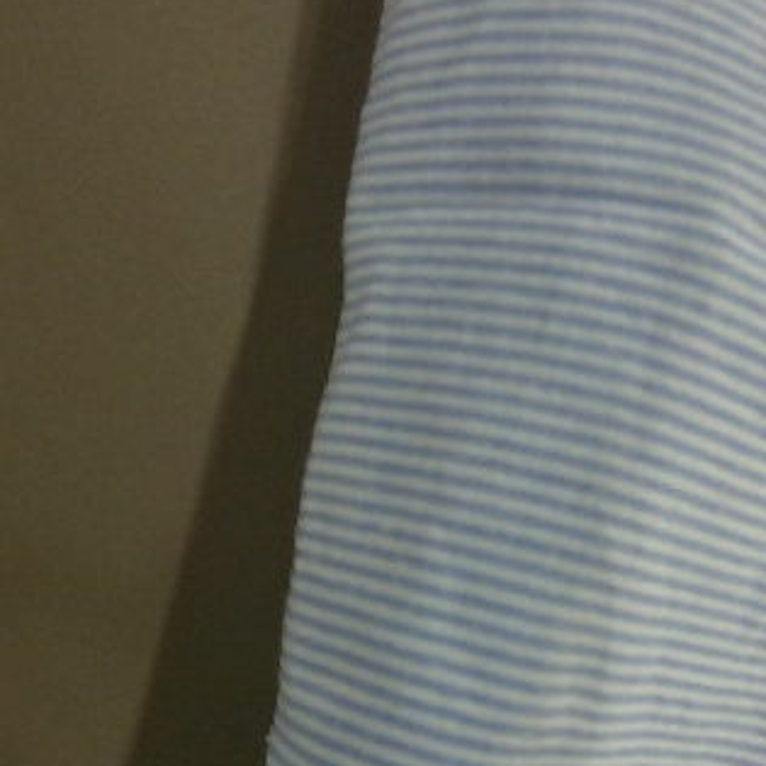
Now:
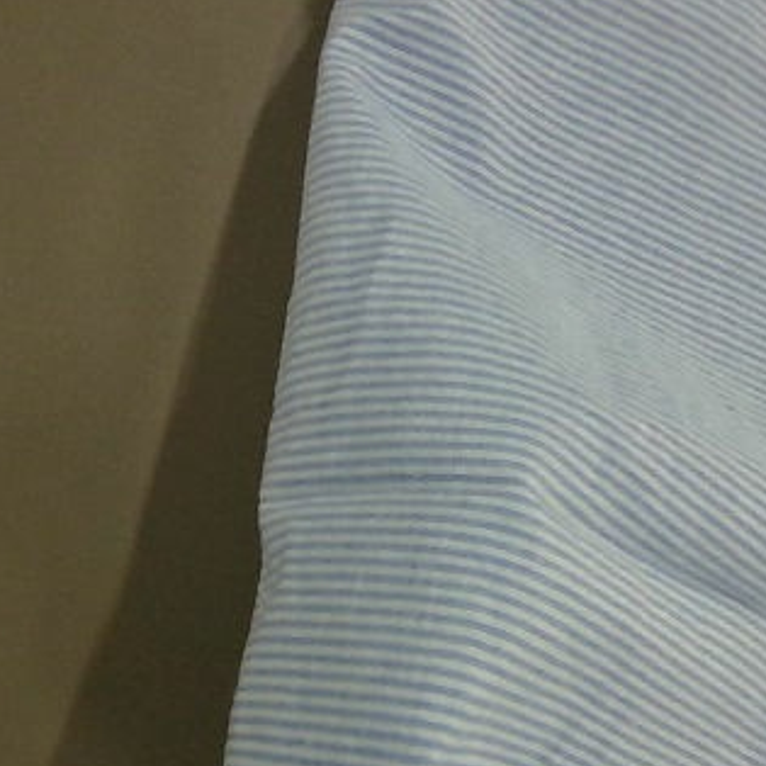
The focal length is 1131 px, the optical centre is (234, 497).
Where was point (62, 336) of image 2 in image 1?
out of view
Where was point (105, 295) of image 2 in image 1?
out of view
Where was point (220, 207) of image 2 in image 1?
out of view
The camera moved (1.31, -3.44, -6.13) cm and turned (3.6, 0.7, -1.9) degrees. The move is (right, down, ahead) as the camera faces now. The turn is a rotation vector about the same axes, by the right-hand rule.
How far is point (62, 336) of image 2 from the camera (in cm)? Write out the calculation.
In image 1: out of view, so can't triangulate
Depth ≈ 21.7 cm
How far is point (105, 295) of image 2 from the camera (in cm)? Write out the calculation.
In image 1: out of view, so can't triangulate
Depth ≈ 21.9 cm
